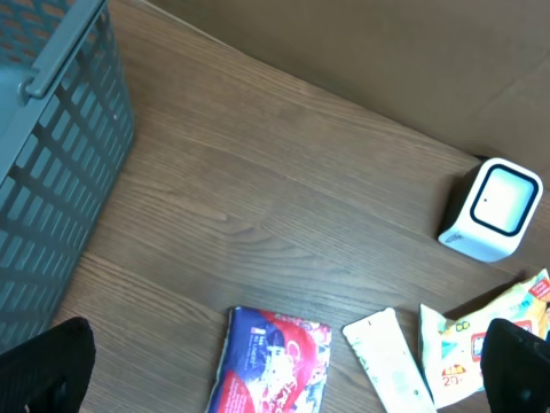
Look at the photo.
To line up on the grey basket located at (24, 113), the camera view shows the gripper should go up.
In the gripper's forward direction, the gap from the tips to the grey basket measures one hundred eighty-five millimetres.
